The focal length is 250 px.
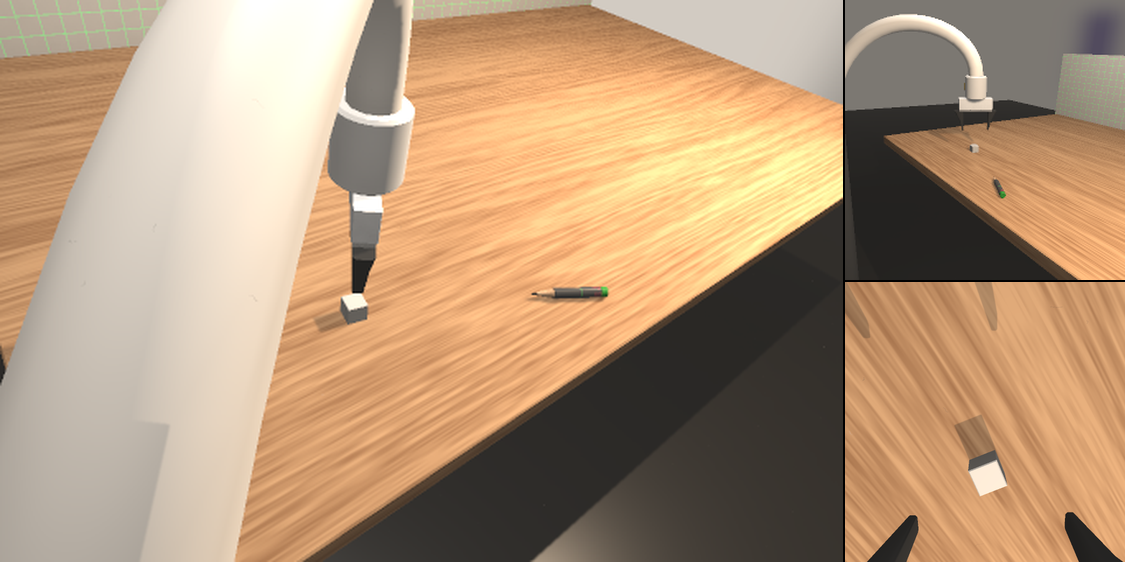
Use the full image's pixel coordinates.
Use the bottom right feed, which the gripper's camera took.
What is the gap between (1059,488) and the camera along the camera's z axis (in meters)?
0.214

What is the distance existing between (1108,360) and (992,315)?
9.6cm

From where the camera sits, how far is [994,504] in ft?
0.710

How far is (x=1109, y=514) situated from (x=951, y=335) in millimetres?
205

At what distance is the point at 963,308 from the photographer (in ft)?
0.588

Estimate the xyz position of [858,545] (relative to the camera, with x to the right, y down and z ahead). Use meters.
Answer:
(-0.111, 0.108, 0.223)

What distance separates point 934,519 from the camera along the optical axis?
0.717 ft

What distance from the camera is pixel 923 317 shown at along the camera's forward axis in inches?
7.10

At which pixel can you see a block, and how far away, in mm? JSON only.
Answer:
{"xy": [986, 472], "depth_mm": 185}

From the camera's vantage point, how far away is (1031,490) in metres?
0.214

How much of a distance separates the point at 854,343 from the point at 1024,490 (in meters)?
0.176

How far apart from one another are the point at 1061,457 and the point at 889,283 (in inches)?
7.26

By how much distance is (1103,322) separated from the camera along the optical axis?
7.21 inches

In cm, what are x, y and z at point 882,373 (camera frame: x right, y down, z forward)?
(-7.6, -3.6, 18.9)

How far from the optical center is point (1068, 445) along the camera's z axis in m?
0.205
